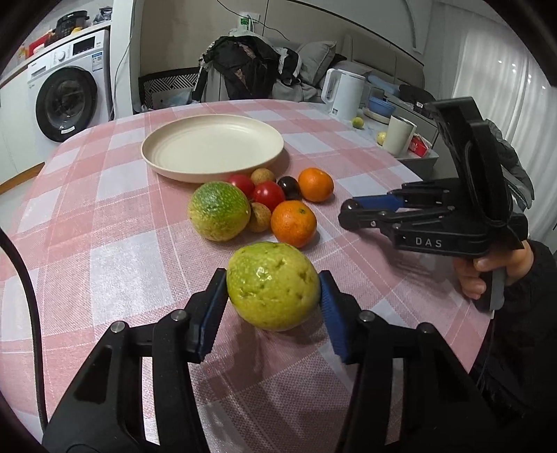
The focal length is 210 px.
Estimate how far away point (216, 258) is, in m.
0.167
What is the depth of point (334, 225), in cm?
21.3
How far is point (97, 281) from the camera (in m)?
0.126
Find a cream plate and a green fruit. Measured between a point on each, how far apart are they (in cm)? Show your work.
Cream plate: at (202, 148), depth: about 28.5 cm
Green fruit: at (273, 286), depth: about 9.2 cm
Offset across the image: about 16.5 cm
Depth offset = 28.5 - 9.2 = 19.3 cm
Distance = sqrt(offset across the image^2 + depth offset^2) = sqrt(16.5^2 + 19.3^2) = 25.4 cm
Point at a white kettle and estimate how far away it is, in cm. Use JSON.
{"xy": [343, 89], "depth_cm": 77.1}
